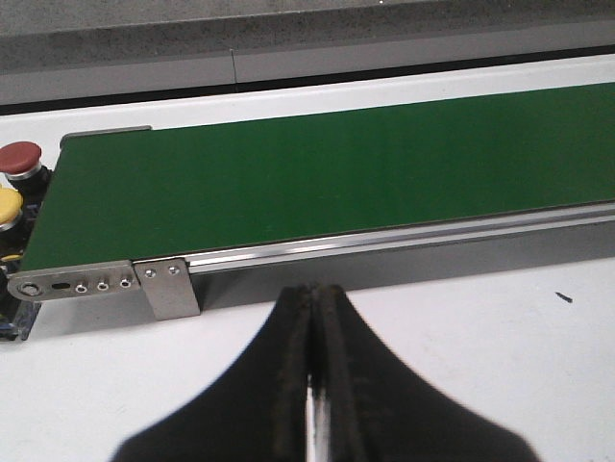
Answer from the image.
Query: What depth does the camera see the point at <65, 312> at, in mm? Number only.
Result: 373
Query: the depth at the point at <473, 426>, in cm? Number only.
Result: 6
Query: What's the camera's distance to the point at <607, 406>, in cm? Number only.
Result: 31
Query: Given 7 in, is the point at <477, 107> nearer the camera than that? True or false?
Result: False
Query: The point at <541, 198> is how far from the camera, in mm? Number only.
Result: 350
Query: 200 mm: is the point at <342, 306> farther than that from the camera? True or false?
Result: False
